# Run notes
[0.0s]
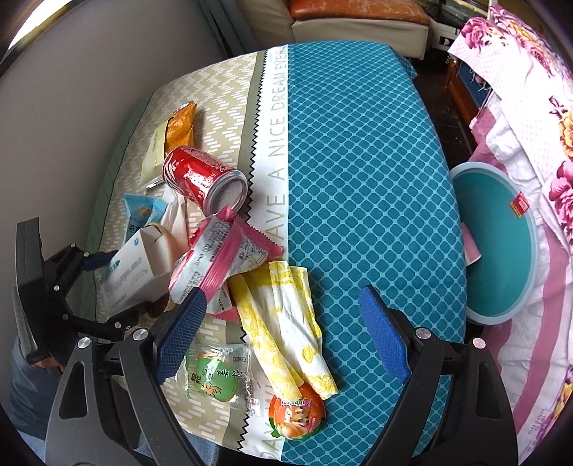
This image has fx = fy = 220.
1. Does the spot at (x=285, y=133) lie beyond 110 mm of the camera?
Yep
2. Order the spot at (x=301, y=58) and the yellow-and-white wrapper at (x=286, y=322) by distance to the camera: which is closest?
The yellow-and-white wrapper at (x=286, y=322).
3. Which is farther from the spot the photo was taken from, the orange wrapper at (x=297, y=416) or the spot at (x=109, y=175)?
Probably the spot at (x=109, y=175).
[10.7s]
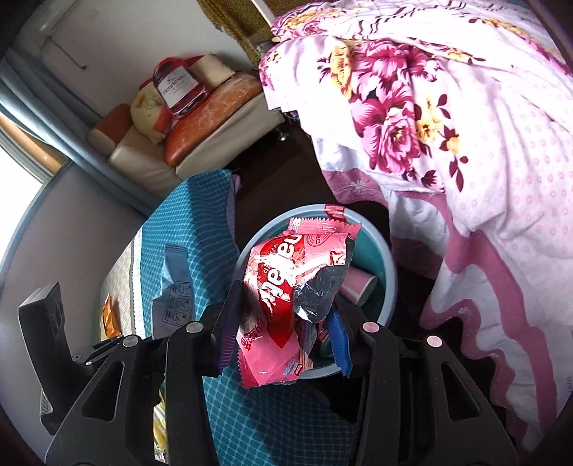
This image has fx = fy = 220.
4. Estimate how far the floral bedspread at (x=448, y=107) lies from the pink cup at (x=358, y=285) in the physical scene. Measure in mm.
The distance is about 326 mm.
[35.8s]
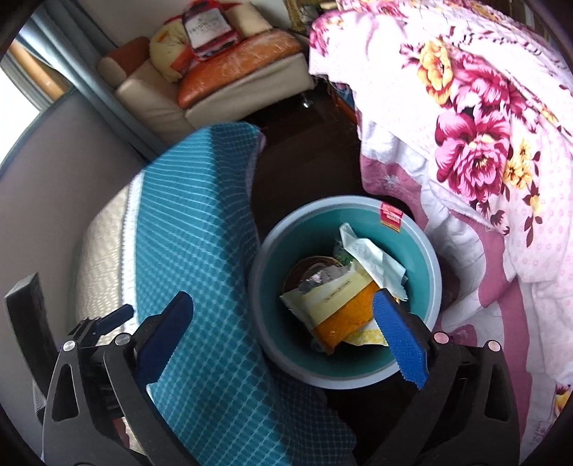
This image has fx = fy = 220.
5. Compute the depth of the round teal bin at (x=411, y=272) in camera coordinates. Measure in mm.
Estimated at 273 mm.
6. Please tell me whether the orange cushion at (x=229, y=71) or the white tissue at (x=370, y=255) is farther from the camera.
The orange cushion is farther.
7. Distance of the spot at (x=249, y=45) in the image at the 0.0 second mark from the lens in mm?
Maybe 745 mm.
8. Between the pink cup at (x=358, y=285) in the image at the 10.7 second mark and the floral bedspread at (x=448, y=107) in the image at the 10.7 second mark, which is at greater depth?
The pink cup is the more distant one.
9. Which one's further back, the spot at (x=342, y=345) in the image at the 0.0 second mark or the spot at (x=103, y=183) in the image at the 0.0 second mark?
The spot at (x=103, y=183) in the image at the 0.0 second mark is farther.
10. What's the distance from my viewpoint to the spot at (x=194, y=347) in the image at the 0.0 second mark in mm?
Approximately 199 mm.
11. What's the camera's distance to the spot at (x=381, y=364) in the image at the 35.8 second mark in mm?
Close to 200 mm.
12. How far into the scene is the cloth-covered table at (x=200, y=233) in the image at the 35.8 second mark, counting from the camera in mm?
It's roughly 271 mm from the lens.
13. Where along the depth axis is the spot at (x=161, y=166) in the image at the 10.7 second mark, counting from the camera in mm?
1006 mm or so.
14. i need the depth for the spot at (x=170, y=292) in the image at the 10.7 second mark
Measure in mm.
171 mm or so.
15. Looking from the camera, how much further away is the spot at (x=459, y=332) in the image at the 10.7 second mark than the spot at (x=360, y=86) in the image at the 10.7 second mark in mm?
The spot at (x=459, y=332) in the image at the 10.7 second mark is 121 mm farther back.
